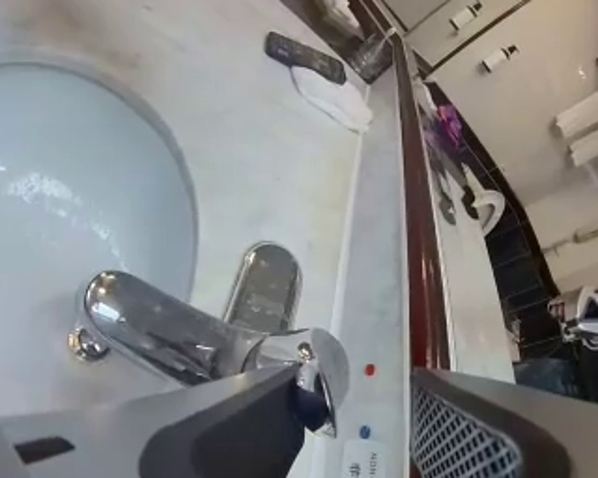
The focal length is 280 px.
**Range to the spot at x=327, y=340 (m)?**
0.161m.

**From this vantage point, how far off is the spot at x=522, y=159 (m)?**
1.219m.

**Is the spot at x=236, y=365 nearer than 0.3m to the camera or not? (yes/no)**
Yes.

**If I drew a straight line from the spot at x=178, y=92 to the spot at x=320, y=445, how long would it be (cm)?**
39.9cm.

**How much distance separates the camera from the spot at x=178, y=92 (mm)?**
308mm.

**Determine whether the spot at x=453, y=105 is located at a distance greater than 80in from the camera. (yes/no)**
No.

